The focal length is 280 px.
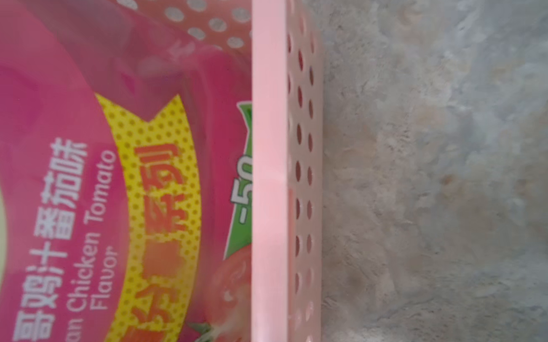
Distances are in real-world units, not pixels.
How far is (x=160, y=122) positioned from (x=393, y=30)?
12.7 centimetres

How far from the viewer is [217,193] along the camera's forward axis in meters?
0.093

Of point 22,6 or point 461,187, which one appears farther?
point 461,187

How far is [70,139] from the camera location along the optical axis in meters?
0.069

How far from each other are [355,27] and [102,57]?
0.130m

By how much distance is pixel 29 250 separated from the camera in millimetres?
60

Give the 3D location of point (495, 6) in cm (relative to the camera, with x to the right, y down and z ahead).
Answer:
(9.6, -6.6, 13.2)

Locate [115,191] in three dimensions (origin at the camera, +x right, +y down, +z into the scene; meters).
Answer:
(-0.041, 0.005, 0.072)

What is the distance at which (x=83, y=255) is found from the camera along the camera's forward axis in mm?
66

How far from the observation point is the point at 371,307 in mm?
137

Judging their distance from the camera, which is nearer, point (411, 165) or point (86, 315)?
point (86, 315)

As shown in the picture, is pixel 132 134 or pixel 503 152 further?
pixel 503 152

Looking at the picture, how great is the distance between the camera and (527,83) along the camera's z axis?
0.399ft

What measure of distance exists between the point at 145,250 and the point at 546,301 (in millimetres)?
148

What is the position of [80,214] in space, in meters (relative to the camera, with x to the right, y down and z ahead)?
(-0.046, 0.010, 0.067)

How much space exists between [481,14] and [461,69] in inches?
0.88

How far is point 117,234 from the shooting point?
0.071m

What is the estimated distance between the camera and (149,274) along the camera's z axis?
7.6 cm

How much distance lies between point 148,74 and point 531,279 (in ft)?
0.516

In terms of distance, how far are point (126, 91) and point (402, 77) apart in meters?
0.125

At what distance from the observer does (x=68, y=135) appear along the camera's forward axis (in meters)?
0.068
